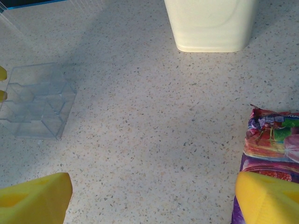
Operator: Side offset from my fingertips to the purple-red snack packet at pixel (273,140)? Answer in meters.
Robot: right by 0.122 m
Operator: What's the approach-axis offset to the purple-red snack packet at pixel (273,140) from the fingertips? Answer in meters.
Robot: 0.083 m
